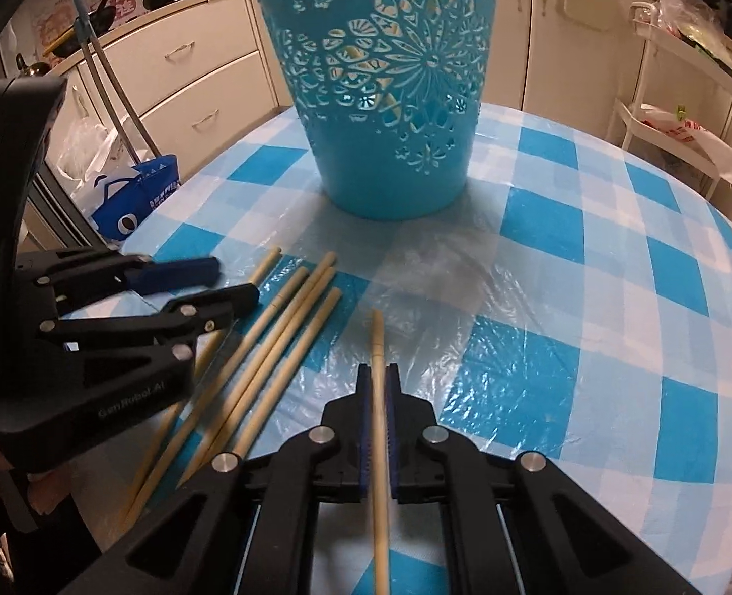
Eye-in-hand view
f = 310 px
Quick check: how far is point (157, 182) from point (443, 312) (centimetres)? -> roughly 67.9 cm
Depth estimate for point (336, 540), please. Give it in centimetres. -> roughly 9.4 cm
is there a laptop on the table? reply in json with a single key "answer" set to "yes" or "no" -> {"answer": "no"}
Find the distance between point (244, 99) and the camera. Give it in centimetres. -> roughly 112.2 cm
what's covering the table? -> a shiny blue and white checked tablecloth.
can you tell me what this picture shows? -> a black gripper holds a thin wooden stick over a table, with more sticks lying to the left, another black gripper beside them and a blue bucket with a cut-out flower pattern behind.
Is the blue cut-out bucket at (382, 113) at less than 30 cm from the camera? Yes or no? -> yes
